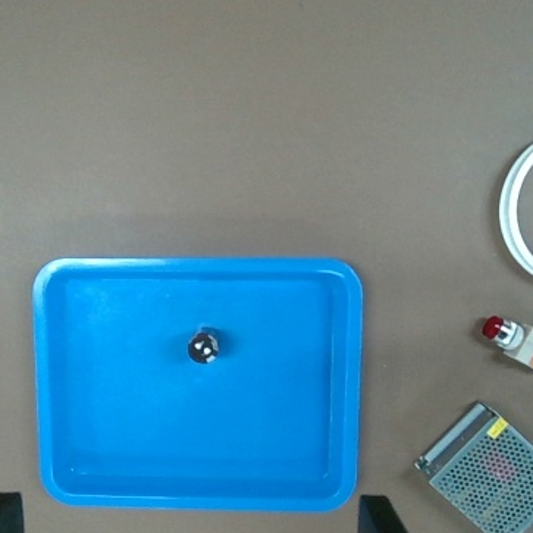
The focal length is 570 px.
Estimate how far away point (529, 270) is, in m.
0.58
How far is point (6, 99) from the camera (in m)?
0.58
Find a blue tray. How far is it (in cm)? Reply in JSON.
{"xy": [144, 426], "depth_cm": 61.9}
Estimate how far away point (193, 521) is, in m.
0.63
